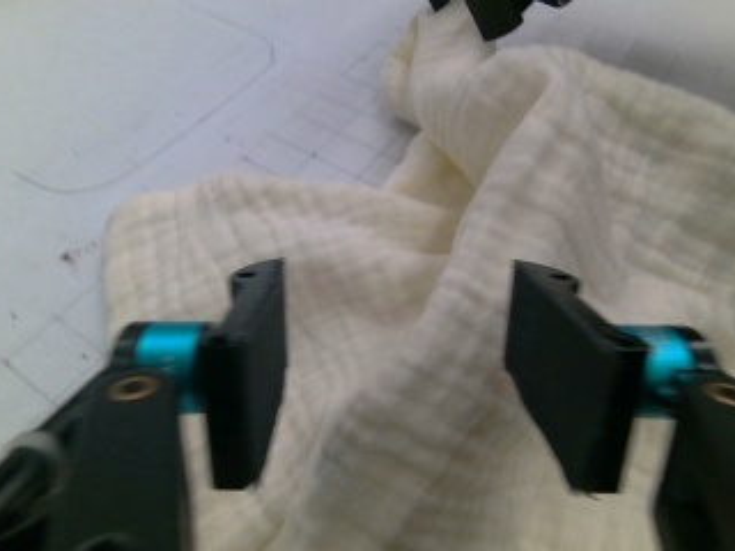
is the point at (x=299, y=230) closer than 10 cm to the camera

No

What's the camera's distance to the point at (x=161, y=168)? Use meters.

0.209 m

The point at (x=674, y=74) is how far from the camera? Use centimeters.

28.8 cm

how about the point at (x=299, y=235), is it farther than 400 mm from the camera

No

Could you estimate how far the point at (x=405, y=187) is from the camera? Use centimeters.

20.1 cm

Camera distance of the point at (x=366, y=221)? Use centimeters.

19.3 cm

